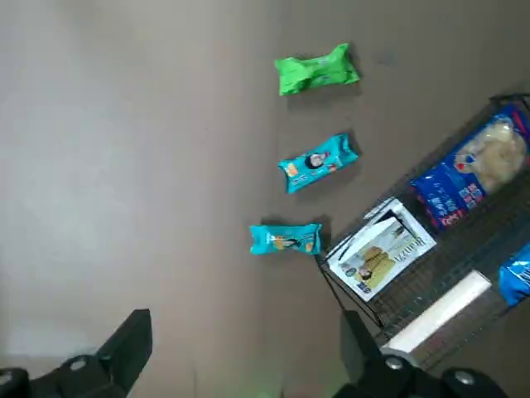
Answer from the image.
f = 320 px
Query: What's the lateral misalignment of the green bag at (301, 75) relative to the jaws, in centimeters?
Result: Around 6.0 centimeters to the right.
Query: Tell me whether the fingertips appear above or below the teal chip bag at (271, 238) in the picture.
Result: The fingertips appear below the teal chip bag at (271, 238) in the picture.
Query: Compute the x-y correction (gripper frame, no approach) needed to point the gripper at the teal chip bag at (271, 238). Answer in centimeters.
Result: To center the teal chip bag at (271, 238) on the tool axis, the gripper moves 1.6 centimeters to the right and 5.5 centimeters down.
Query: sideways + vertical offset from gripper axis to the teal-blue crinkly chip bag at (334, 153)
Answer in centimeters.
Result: It's 11.7 centimeters to the right and 8.7 centimeters up.
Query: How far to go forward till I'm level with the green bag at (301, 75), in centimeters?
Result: The green bag at (301, 75): 35.9 centimeters.
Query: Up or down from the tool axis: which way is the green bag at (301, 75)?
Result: For pointing at the green bag at (301, 75), the required vertical shift in the gripper's own frame is up.
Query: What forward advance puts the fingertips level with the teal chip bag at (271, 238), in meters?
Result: Something like 0.386 meters.
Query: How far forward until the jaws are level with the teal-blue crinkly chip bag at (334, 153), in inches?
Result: Roughly 14.8 inches.
